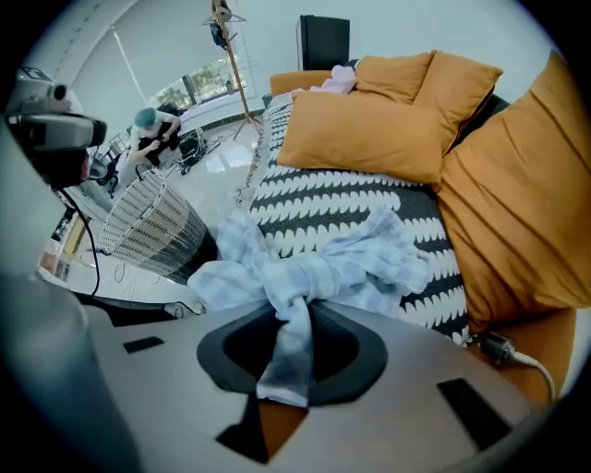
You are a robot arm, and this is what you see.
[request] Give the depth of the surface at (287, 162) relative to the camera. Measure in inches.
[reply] 11.7 inches.
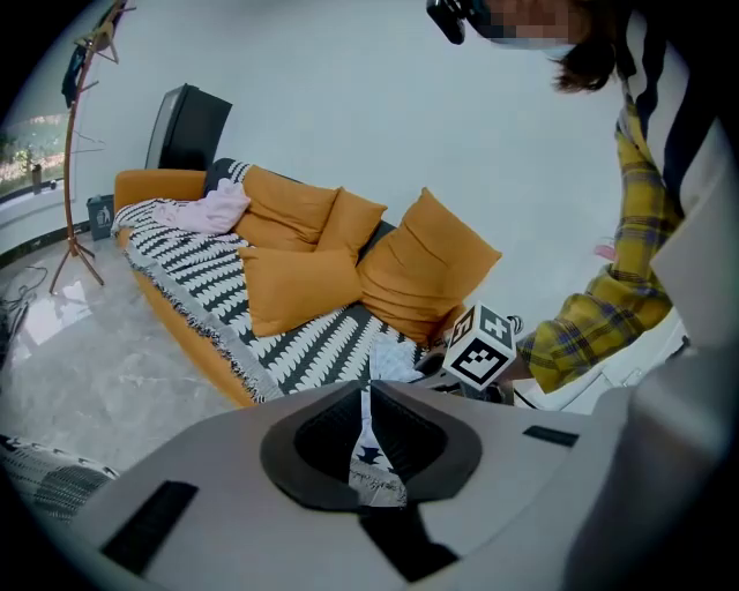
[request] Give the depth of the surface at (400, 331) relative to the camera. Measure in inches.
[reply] 23.5 inches.
